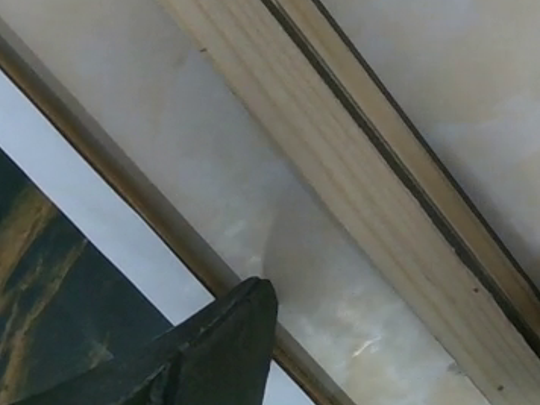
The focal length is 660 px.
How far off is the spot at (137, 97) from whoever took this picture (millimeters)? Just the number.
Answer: 148
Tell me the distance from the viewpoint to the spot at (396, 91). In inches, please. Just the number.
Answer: 5.3
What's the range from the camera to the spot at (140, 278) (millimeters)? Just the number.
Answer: 159
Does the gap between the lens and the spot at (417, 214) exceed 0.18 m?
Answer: no
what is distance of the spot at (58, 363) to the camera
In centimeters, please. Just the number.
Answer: 17.0
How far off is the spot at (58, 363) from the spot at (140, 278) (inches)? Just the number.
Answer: 1.3
